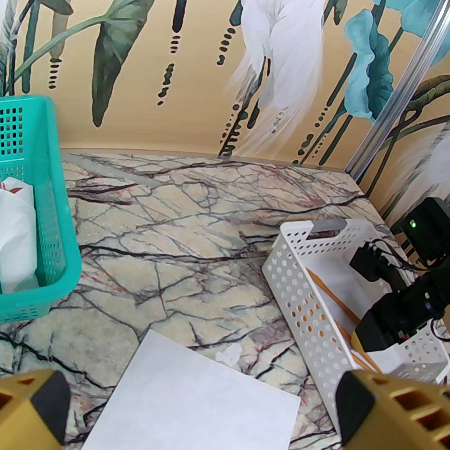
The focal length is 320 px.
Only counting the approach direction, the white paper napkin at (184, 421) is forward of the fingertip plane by 0.104 m.
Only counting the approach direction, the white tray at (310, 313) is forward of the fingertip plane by 0.207 m.
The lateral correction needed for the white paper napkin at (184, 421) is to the left.
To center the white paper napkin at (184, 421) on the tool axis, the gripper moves 0.010 m left and 0.214 m down.
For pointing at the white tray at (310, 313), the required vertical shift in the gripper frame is down.
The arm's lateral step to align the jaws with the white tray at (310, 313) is 0.139 m right.
